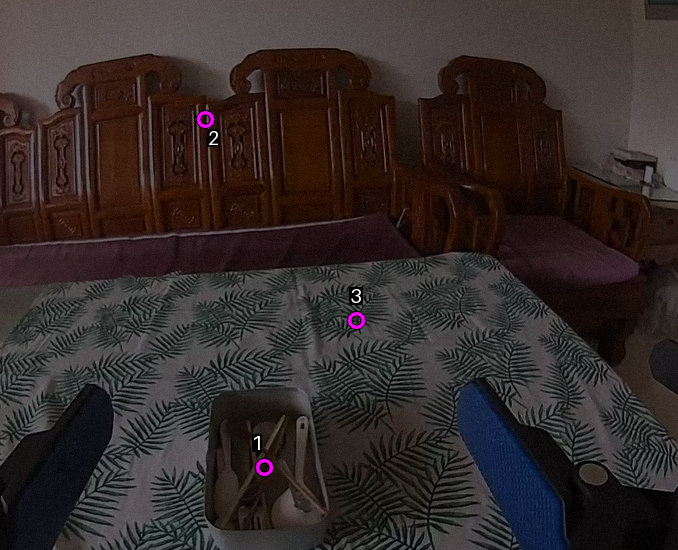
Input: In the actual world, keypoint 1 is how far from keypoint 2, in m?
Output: About 1.32 meters
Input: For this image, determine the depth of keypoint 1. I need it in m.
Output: About 0.47 meters
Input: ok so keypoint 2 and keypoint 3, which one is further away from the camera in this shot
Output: Keypoint 2
